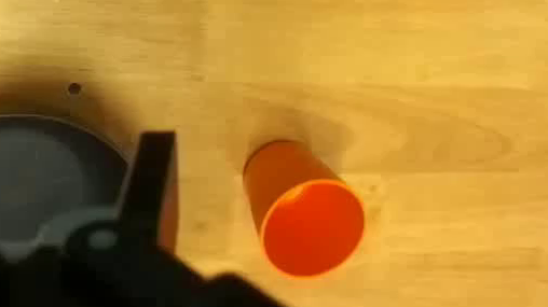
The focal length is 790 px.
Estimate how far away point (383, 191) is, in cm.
64.2
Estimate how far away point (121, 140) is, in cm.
56.6
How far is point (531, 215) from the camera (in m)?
0.693
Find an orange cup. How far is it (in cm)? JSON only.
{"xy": [307, 206], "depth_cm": 60.8}
